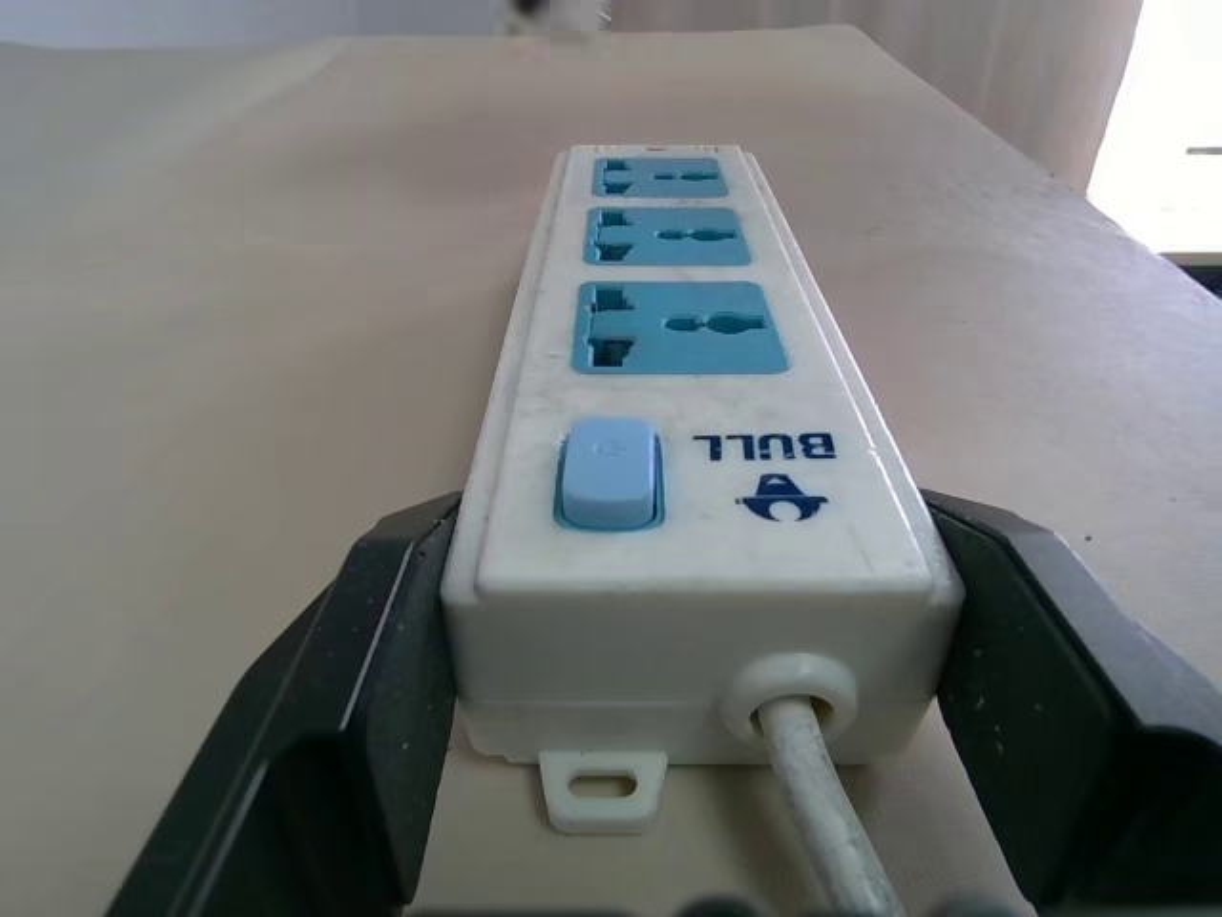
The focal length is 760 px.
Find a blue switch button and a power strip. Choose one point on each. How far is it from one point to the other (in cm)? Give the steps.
Blue switch button: pixel (608, 459), depth ≈ 9.3 cm
Power strip: pixel (697, 543), depth ≈ 8.5 cm
Difference in the image plane ≈ 1.4 cm
Depth difference = 9.3 - 8.5 = 0.8 cm
Distance = sqrt(difference in the image plane^2 + depth difference^2) = sqrt(1.4^2 + 0.8^2) = 1.6 cm
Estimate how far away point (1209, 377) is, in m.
0.176
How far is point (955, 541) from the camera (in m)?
0.086
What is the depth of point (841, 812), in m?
0.077
